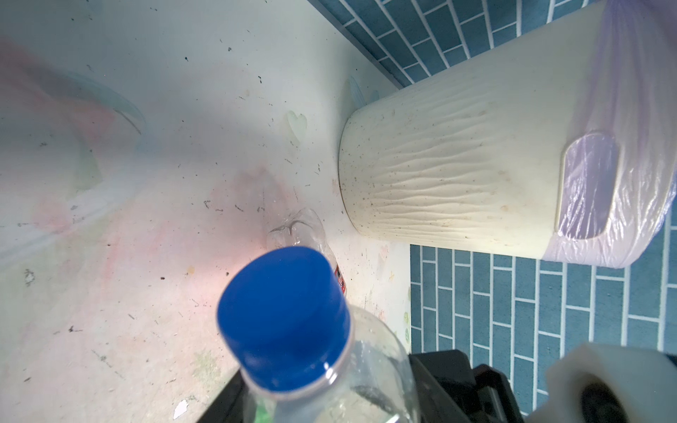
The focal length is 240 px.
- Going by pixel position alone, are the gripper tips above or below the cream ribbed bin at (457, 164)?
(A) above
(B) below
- B
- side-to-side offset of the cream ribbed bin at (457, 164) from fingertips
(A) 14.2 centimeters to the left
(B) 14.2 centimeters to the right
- B
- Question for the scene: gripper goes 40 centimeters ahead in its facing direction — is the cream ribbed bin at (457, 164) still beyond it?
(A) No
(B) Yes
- A
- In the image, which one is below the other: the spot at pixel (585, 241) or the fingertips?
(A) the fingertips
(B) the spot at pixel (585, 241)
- A
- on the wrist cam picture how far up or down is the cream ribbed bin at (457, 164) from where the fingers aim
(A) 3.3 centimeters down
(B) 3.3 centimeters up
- B
